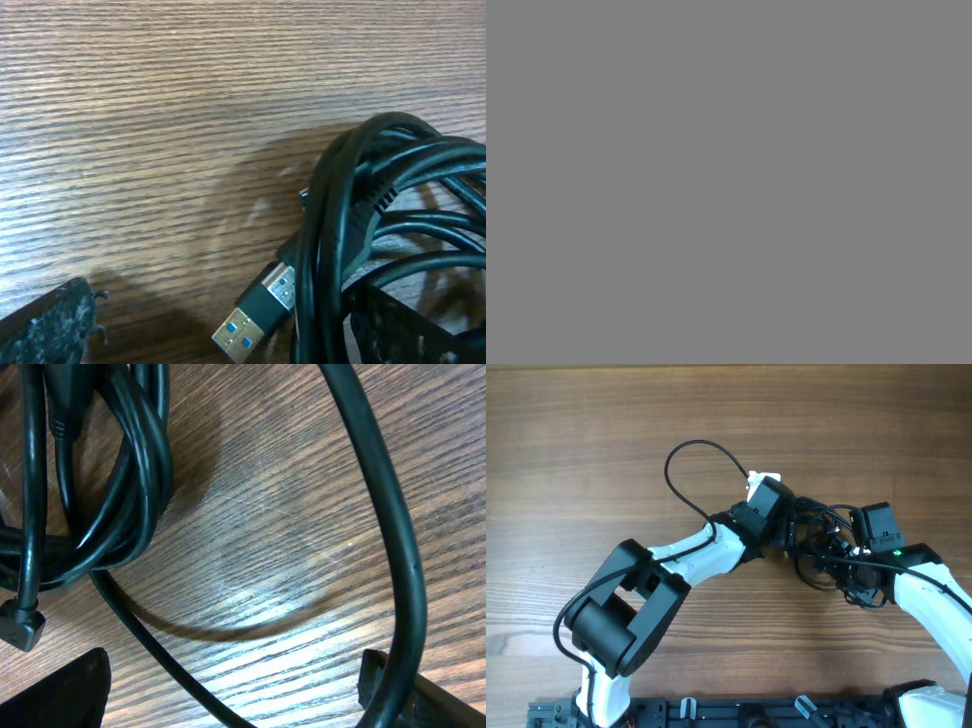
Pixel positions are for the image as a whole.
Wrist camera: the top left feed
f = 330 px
<question>How should the TCP move, along its own three axes, to reach the USB plug located at (255, 315) in cm?</question>
<answer>right: 1.0 centimeters, down: 1.0 centimeters, forward: 0.2 centimeters</answer>
